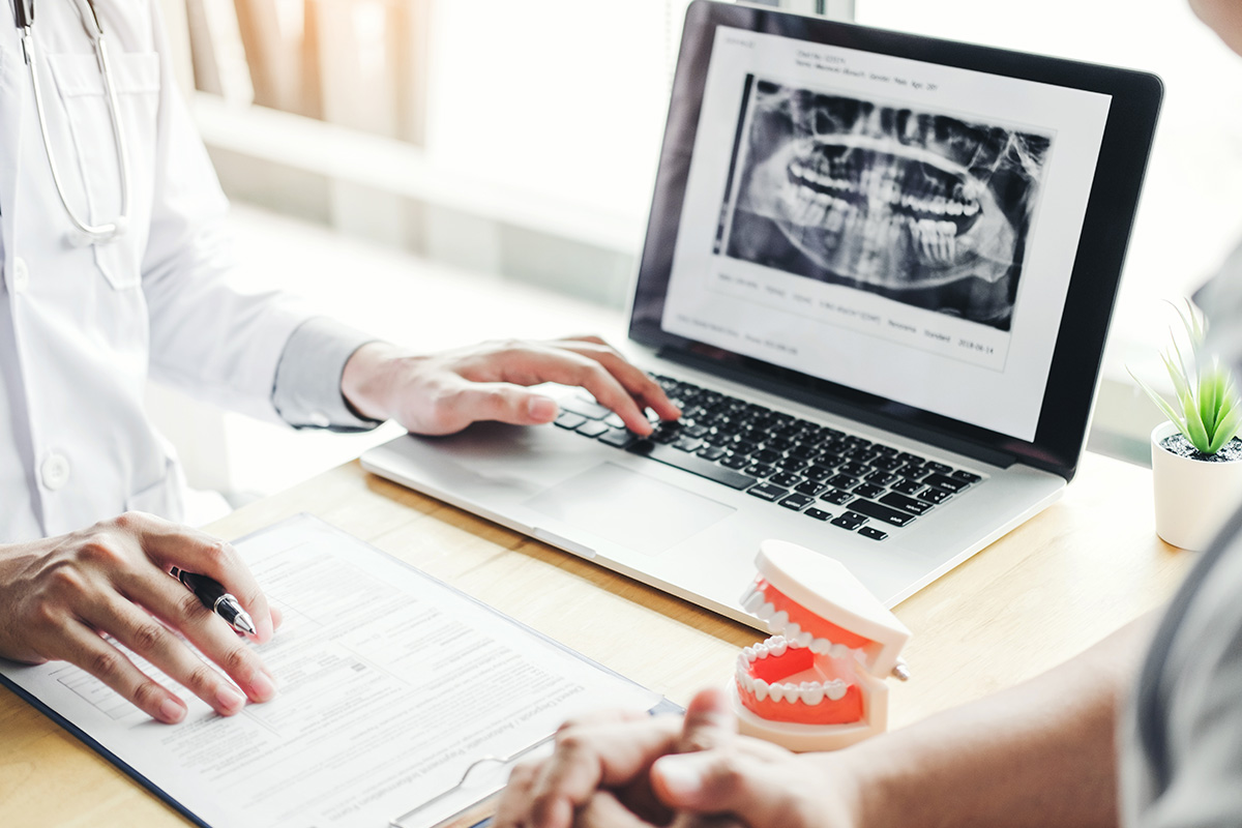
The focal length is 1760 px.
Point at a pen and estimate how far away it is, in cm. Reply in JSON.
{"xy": [216, 599], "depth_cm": 83.2}
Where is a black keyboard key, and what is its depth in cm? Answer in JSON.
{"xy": [691, 465], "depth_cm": 99.5}
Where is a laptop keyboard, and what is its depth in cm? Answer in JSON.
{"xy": [782, 461], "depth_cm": 99.5}
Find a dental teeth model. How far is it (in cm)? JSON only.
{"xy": [815, 654], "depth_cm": 81.4}
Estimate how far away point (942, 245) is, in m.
1.013
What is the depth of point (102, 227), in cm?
108.9
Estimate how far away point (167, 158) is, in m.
1.173
